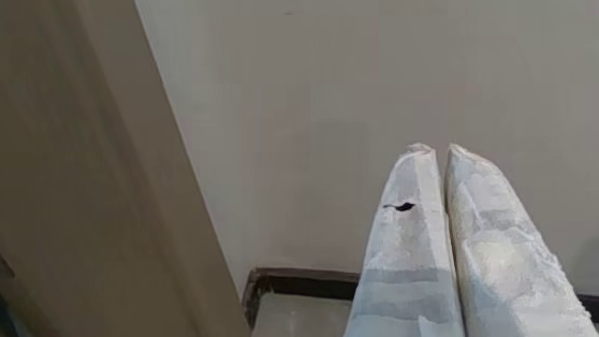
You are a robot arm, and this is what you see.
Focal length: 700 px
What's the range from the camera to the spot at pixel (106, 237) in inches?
Roughly 27.4 inches
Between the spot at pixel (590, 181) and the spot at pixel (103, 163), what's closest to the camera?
The spot at pixel (103, 163)
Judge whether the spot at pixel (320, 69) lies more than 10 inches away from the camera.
Yes
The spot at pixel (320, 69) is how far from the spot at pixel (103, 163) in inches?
Roughly 8.9 inches
